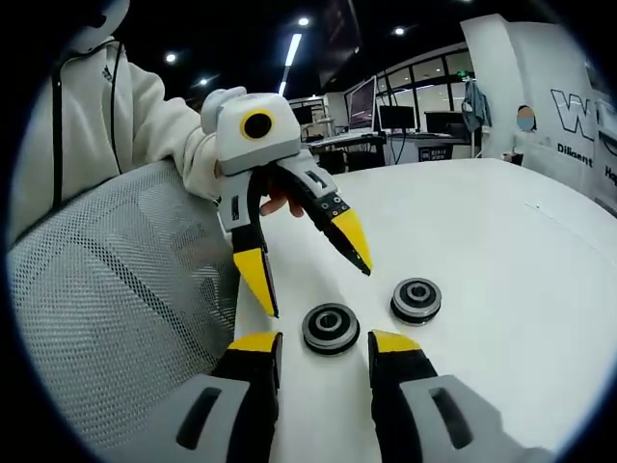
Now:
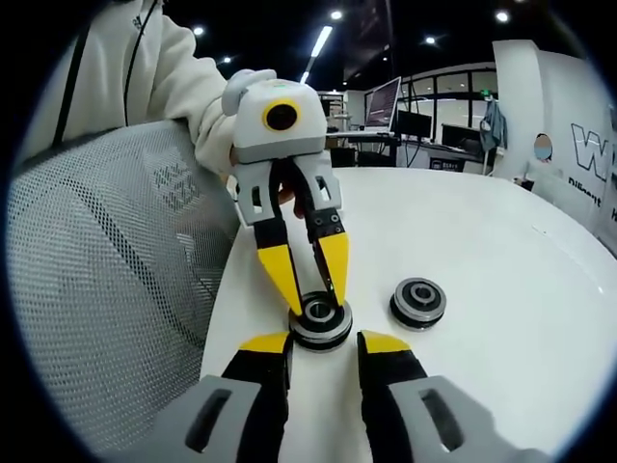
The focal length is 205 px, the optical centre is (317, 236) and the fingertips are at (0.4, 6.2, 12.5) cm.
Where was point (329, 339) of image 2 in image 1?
[339, 345]
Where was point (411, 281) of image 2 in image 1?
[407, 282]
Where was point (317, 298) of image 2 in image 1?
[325, 310]
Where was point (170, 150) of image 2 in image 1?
[164, 190]
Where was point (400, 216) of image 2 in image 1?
[393, 217]
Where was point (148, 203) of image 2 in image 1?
[155, 245]
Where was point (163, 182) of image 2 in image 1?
[163, 222]
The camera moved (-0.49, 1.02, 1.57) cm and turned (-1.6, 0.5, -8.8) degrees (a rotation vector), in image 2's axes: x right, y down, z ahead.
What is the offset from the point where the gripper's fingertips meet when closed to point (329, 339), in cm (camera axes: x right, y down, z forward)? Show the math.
Same point in image 1: (339, 345)
Lens distortion: too large to triangulate
Depth ≈ 11.0 cm
Right of the camera ≈ 0.7 cm
Down from the camera ≈ 6.1 cm
Offset = (right, down, depth) - fingertips = (0.7, 6.1, 11.0) - (0.4, 6.2, 12.5) = (0.3, -0.1, -1.5) cm
If I closed now, would that point be between the fingertips? yes
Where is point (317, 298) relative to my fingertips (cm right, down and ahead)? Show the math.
Same point in image 1: (325, 310)
Lens distortion: small
With the camera's turn undone = (325, 310) rotated by (1.6, -0.5, 8.8) degrees = (312, 304)
Disparity in y = 304 - 298 = 6 px, too small to triangulate
Depth ≈ 13.4 cm
Right of the camera = (x - centre x) × depth / focal length = (317 - 317) × 13.4 / 205 = 0.0 cm
Down from the camera = (y - centre y) × depth / focal length = (298 - 236) × 13.4 / 205 = 4.1 cm
Offset = (right, down, depth) - fingertips = (0.0, 4.1, 13.4) - (0.4, 6.2, 12.5) = (-0.4, -2.1, 0.9) cm
If I closed now, would that point be between the fingertips? no
